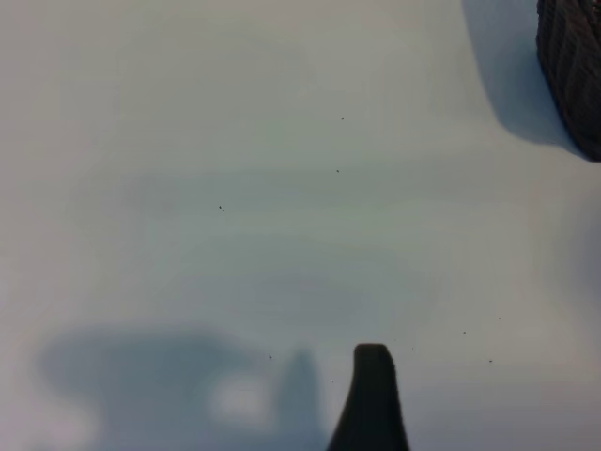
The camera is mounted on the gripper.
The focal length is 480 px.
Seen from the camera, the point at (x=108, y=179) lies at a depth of 12.3 inches.
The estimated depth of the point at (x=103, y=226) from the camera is 11.7 inches.
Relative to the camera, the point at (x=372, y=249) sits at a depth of 11.4 inches.
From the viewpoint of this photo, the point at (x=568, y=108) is 12.8 inches away.
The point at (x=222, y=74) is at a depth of 14.0 inches.
